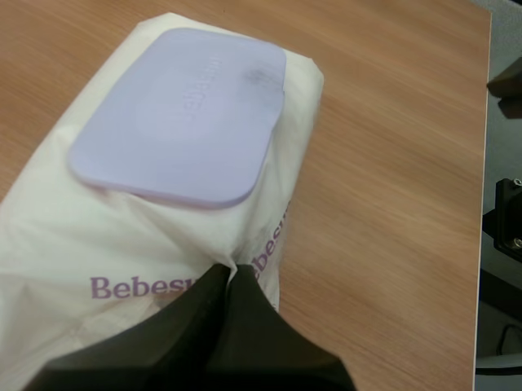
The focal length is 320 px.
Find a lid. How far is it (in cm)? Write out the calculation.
Position in the image: (180, 130)
Opposite edges: (103, 101), (272, 129)
Size in pixels = √((272 - 103)² + (129 - 101)²) = 171 px
True size ≈ 7.1 cm
Distance from the camera = focal length × true size / size in pixels = 320 × 7.1 / 171 = 13.3 cm
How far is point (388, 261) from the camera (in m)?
0.209
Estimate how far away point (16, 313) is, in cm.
10.8
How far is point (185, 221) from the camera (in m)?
0.113
